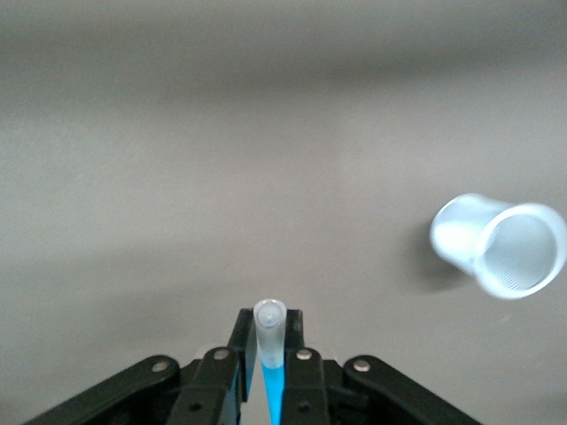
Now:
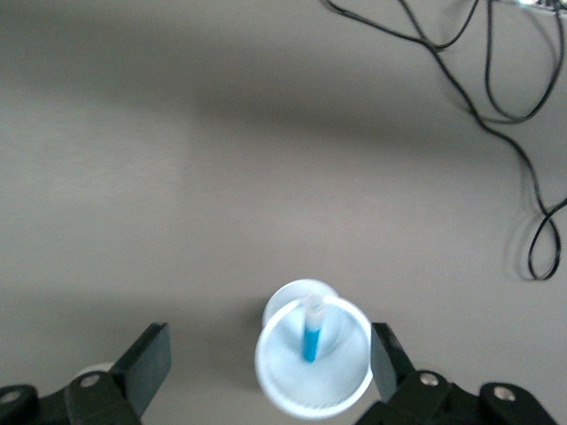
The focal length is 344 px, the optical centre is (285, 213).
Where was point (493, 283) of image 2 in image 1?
out of view
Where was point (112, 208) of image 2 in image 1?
[291, 186]
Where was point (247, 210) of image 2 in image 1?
[401, 157]
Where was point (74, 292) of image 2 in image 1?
[282, 261]
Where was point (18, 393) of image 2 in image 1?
on the gripper
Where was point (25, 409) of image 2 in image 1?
on the gripper
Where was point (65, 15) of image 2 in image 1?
[193, 20]
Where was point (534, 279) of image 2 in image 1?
out of view
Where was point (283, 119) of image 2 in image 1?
[413, 66]
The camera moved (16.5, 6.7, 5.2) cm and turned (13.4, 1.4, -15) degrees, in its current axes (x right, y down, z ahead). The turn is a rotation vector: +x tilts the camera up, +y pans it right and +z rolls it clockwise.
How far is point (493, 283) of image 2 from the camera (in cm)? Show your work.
Same point in image 1: out of view, so can't triangulate
Depth by eye ≈ 37.0 cm
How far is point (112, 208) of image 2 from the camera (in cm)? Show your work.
Same point in image 1: (291, 186)
Lens distortion: small
Corrected for the turn = (291, 186) rotated by (-13.4, -1.4, 15) degrees = (279, 267)
Disparity in x = 279 - 112 = 167 px
Pixels from centre = 279 - 285 = -6 px
Depth = (focal length * move right - pixels from centre * move ahead) / disparity = (344 * 16.5 - (-6) * 5.2) / 167 = (5676 - (-31.2)) / 167 = 5707.2 / 167 = 34.2 cm
